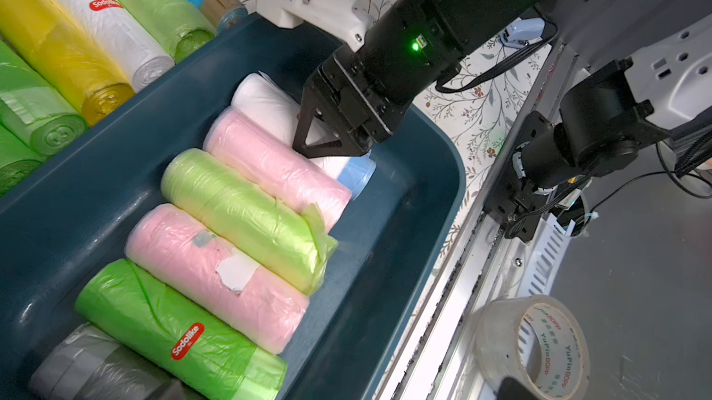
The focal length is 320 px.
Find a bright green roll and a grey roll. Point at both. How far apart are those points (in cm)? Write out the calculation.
Bright green roll: pixel (178, 340), depth ≈ 21.1 cm
Grey roll: pixel (106, 384), depth ≈ 19.5 cm
Gap across the image ≈ 4.1 cm
Depth gap = 21.1 - 19.5 = 1.6 cm
Distance = sqrt(gap across the image^2 + depth gap^2) = sqrt(4.1^2 + 1.6^2) = 4.4 cm
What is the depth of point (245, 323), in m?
0.22
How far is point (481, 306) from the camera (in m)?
0.35
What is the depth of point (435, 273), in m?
0.34
